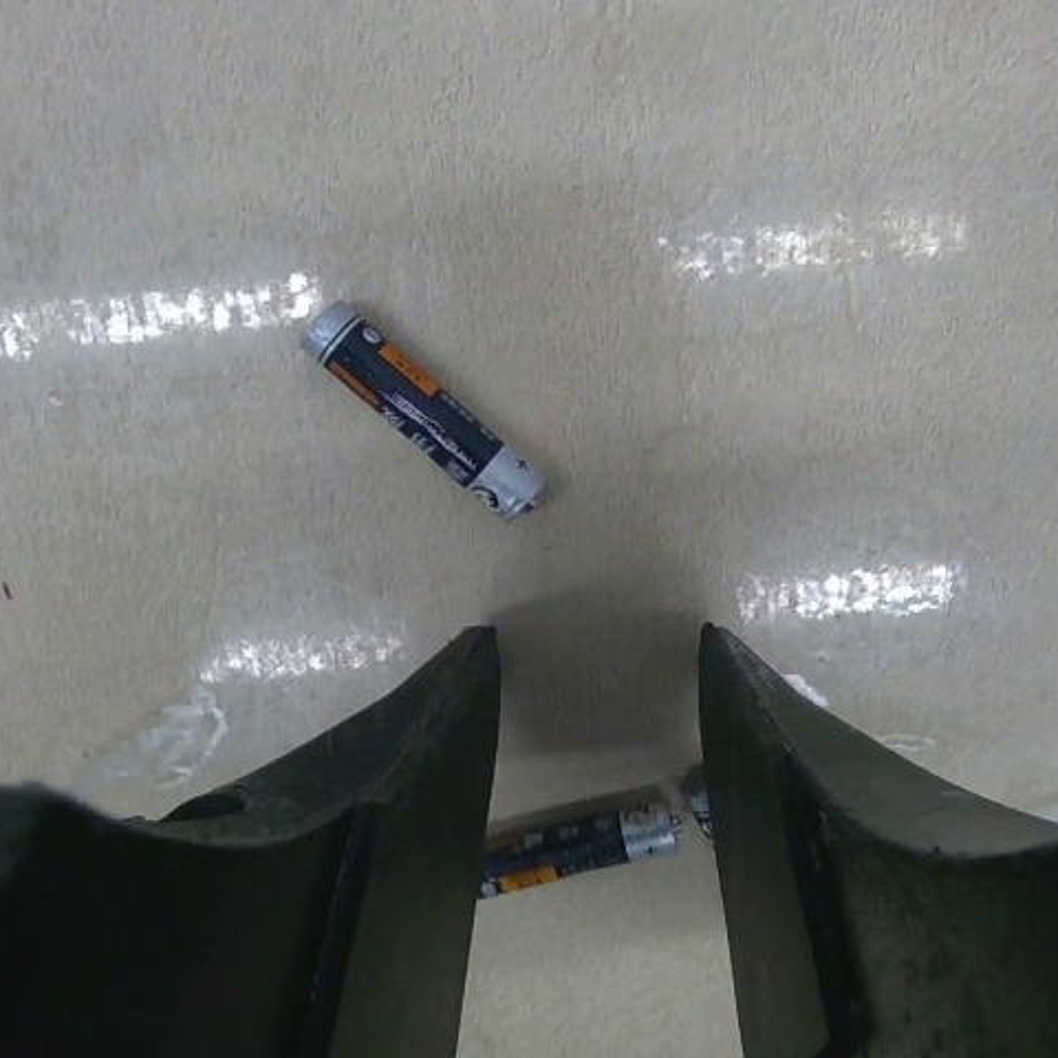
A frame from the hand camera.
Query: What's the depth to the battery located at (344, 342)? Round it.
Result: ~13 centimetres
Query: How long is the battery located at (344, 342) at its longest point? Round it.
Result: ~4 centimetres
